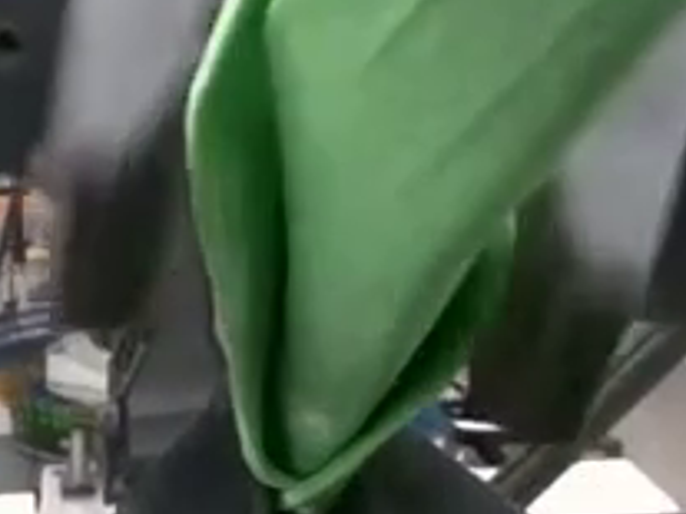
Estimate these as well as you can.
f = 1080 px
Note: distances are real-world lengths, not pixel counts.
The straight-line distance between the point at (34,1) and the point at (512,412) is 73 mm.
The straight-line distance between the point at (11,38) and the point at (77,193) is 20 mm.
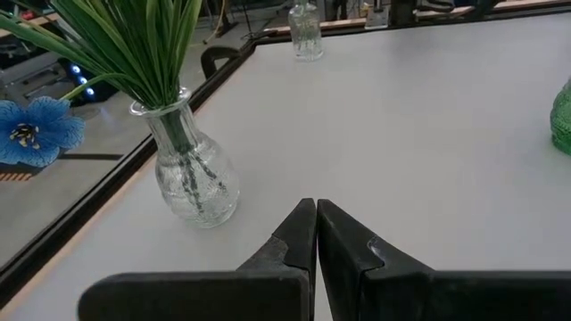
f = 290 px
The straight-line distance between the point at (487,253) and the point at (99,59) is 318 mm.
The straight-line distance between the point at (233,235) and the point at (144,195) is 149 mm.
